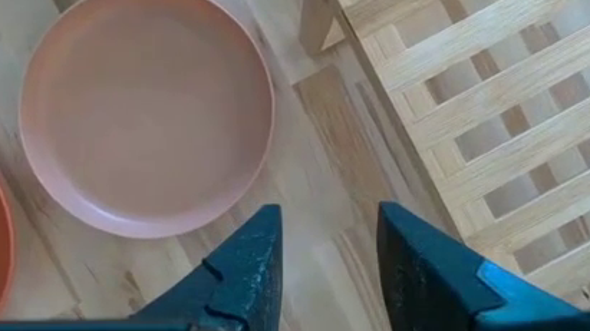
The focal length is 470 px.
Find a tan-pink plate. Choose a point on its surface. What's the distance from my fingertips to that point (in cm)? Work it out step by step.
Where the fingertips would meet: at (332, 224), depth ≈ 10.9 cm
Tan-pink plate: at (150, 102), depth ≈ 35.7 cm
Forward = object depth − fingertip depth = 35.7 − 10.9 = 24.8 cm
Right of the fingertips ≈ -11.6 cm
Down from the fingertips ≈ -5.2 cm
Straight-line distance = √(forward² + right² + down²) = √(24.8² + (-11.6)² + (-5.2)²) = 27.9 cm
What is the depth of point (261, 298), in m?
0.068
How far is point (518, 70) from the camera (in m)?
0.195
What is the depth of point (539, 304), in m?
0.061
